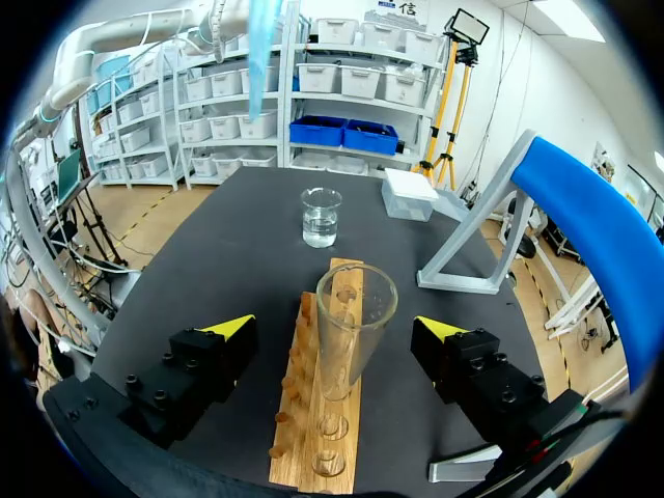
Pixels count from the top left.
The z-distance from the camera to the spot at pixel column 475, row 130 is 176 cm.
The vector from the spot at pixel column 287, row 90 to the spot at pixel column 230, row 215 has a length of 146 cm.
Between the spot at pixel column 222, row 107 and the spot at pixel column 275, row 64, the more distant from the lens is the spot at pixel column 222, row 107.
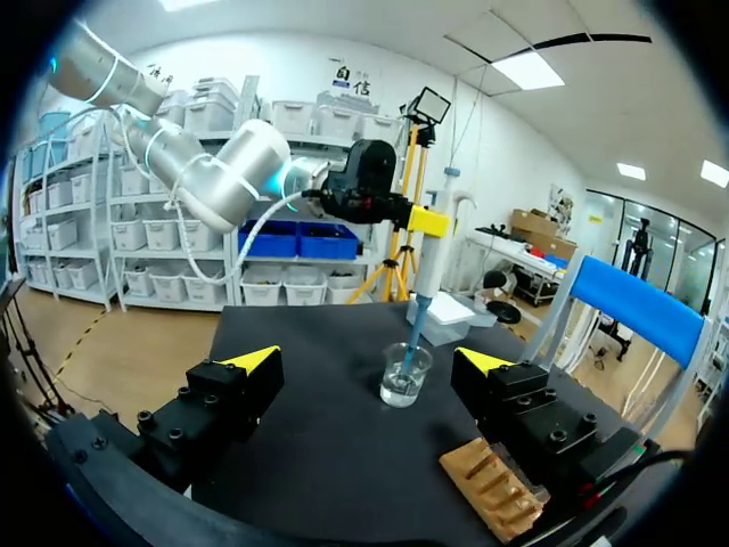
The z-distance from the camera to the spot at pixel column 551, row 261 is 163 cm.
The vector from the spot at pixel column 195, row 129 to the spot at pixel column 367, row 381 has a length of 179 cm.
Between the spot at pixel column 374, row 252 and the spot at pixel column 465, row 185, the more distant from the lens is the spot at pixel column 465, row 185.
